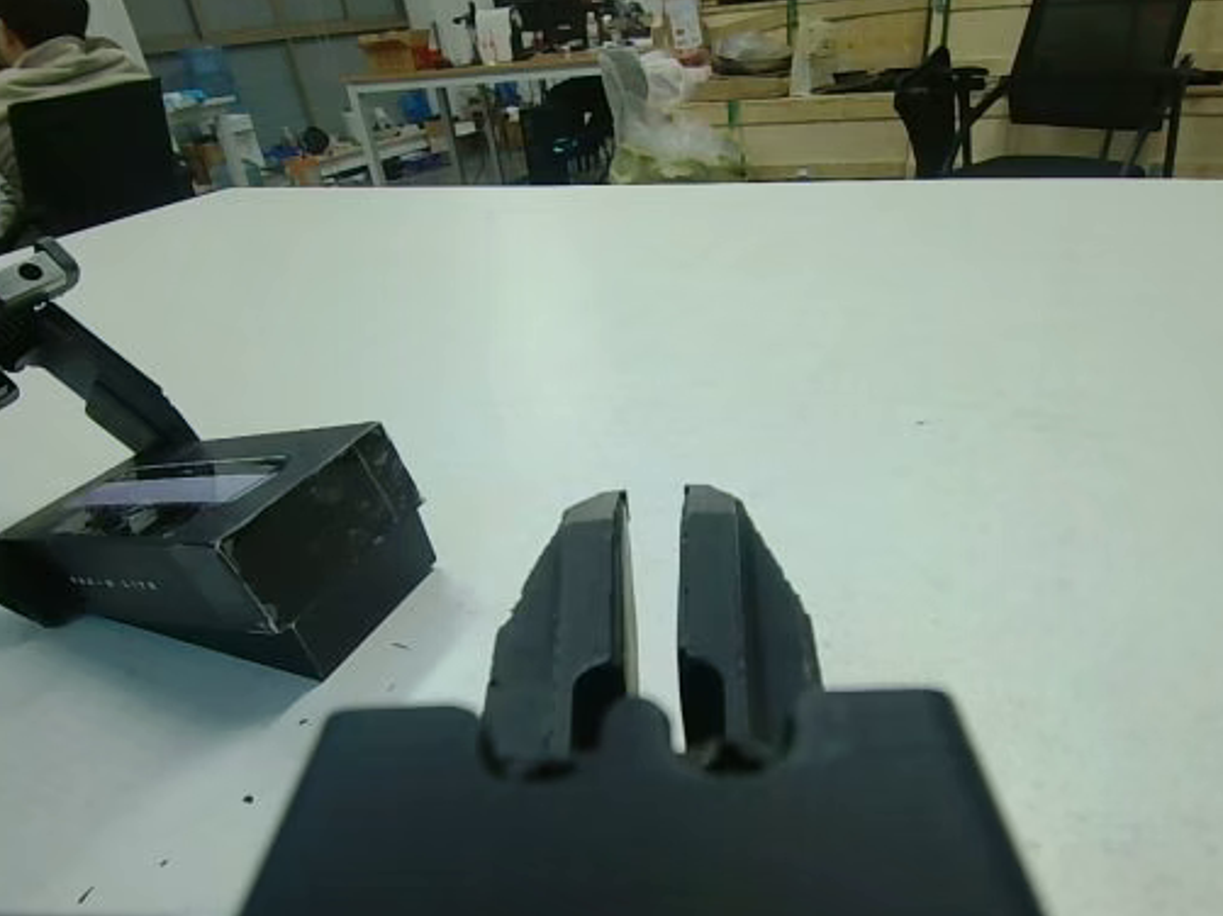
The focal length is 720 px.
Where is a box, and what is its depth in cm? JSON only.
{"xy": [254, 546], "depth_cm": 16.0}
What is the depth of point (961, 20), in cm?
227.9
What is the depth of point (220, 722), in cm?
17.1
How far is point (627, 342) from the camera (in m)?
0.349
